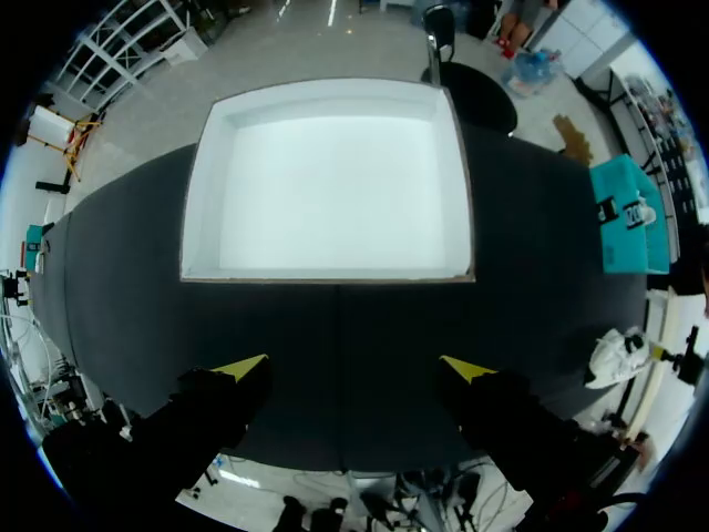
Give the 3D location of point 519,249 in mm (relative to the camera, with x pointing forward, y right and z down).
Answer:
(349, 296, -39)

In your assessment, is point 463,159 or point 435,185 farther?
point 435,185

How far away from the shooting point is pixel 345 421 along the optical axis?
0.351 meters

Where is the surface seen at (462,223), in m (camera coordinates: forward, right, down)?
(0.272, 0.136, -0.062)

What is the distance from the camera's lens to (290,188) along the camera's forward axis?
1.157 ft

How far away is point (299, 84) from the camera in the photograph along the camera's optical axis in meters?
0.260

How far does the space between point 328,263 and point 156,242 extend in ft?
1.240

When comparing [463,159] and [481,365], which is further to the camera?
[481,365]

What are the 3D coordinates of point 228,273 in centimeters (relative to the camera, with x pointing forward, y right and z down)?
(29.5, -17.8, 0.2)

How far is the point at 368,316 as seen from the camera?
0.351m

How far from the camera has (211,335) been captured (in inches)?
13.86

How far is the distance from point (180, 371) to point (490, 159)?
0.748m

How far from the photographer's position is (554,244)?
0.348m

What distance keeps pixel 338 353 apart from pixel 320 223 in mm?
203

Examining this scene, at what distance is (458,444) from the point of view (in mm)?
349

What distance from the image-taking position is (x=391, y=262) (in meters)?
0.350

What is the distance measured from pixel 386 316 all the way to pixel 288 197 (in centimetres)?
24.2

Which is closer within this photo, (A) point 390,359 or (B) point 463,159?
(B) point 463,159

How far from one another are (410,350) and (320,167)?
12.90 inches

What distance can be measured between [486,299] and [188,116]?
6.716ft

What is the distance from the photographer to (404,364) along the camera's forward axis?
350 mm
